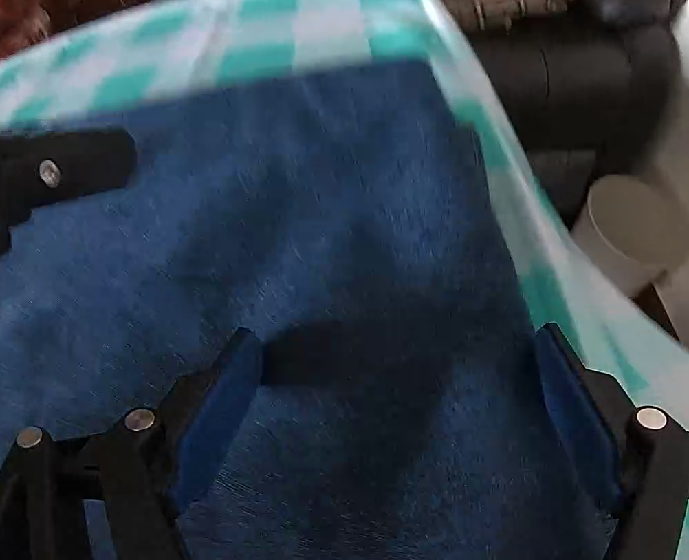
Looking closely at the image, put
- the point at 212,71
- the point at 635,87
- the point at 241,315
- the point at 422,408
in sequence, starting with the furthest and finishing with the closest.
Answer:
the point at 635,87 > the point at 212,71 > the point at 241,315 > the point at 422,408

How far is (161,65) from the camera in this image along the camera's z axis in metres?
0.29

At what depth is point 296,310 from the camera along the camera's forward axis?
0.439ft

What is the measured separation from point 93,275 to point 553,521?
178 millimetres

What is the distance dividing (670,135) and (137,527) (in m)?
0.97

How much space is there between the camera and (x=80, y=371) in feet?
0.44

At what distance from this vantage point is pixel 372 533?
100 mm

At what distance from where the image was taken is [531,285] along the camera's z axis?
0.16 meters

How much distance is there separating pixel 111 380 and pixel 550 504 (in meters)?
0.14

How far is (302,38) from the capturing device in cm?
28.4

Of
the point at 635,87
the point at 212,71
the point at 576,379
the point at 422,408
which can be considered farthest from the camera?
the point at 635,87

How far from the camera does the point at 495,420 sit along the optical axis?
0.357ft

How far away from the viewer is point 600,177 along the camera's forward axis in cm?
71.9

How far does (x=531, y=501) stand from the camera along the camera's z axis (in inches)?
3.79

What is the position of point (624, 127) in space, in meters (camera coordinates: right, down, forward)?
(0.525, -0.277, 0.632)

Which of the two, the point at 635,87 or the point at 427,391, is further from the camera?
the point at 635,87

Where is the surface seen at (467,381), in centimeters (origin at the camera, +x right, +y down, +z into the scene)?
(3.5, 3.0, 11.6)

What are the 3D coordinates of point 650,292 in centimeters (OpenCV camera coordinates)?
(69.8, 5.1, 79.2)

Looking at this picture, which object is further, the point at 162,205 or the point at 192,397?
the point at 162,205

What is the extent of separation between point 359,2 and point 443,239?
286 mm

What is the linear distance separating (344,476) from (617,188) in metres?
0.85

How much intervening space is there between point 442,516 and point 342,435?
0.04 meters

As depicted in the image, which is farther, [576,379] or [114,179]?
[114,179]
